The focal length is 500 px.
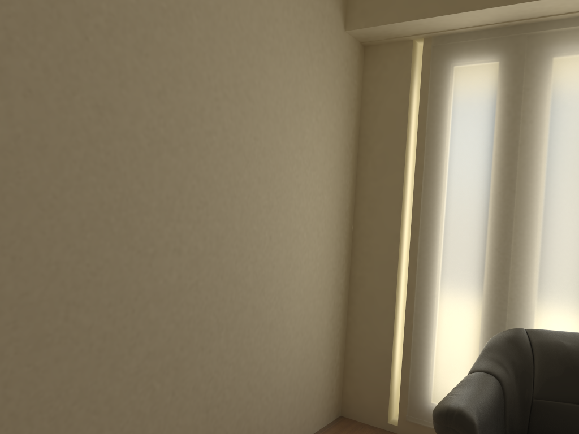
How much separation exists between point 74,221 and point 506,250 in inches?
92.7

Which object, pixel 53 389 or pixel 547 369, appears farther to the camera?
pixel 547 369

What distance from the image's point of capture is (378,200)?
3.41 m

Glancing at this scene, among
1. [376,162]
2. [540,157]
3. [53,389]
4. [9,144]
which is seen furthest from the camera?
[376,162]

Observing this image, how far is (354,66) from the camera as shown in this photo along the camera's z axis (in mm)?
3378

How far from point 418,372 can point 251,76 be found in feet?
6.91

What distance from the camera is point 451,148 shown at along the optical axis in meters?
3.12

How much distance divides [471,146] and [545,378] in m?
1.37

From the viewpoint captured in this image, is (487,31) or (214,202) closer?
(214,202)

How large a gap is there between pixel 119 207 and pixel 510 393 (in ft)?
6.70

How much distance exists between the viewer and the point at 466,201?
3070 mm

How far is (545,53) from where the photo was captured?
9.32 ft

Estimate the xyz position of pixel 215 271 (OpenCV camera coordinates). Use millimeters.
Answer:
(-345, 255, 2342)

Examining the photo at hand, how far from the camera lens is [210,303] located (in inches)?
91.5

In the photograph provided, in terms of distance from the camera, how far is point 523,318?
2879mm

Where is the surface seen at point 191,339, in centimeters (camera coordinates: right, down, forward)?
(-44, 55, 224)

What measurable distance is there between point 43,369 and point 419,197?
7.82 feet

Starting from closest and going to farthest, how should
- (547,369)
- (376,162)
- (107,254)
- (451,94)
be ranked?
(107,254), (547,369), (451,94), (376,162)

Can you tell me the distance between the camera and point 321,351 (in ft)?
10.6

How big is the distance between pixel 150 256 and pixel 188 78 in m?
0.77

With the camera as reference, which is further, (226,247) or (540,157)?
(540,157)

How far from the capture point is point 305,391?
3.10 metres

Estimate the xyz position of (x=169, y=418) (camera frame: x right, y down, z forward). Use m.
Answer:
(-0.51, 0.87, 2.16)
